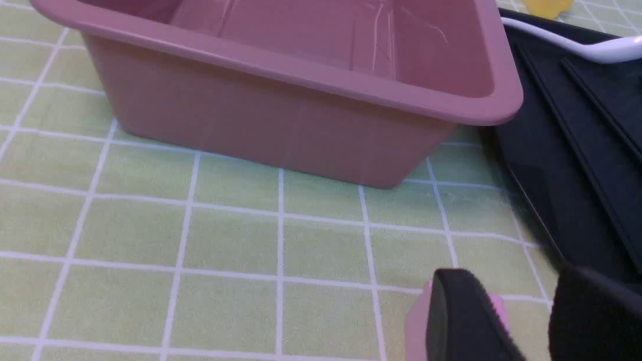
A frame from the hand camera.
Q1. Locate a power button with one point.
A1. no power button in this image

Q2. Give the pixel coordinates of any box.
A2. (259, 111)

